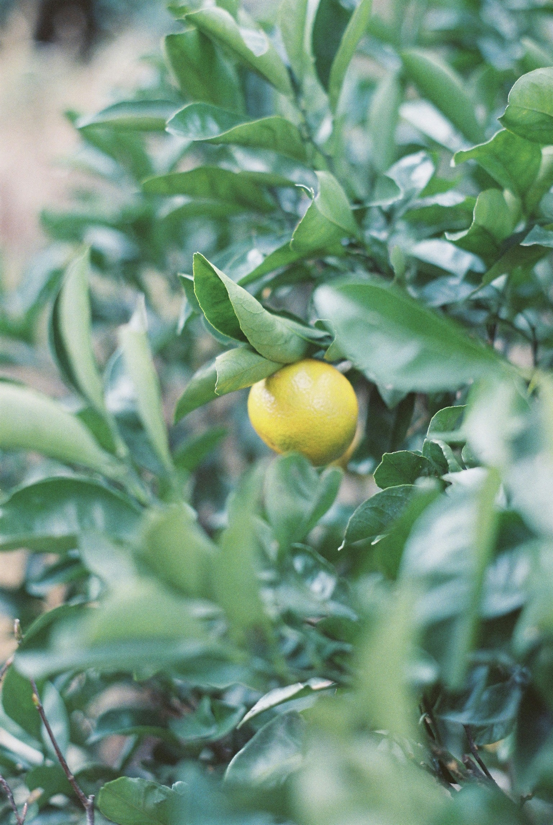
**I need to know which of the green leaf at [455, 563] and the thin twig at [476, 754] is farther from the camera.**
The farther one is the thin twig.

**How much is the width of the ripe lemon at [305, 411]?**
About 6.4 centimeters, judging by the image.

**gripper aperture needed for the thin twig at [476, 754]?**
roughly 0.3 centimeters

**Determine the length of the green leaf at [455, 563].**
It's about 8.5 centimeters long.

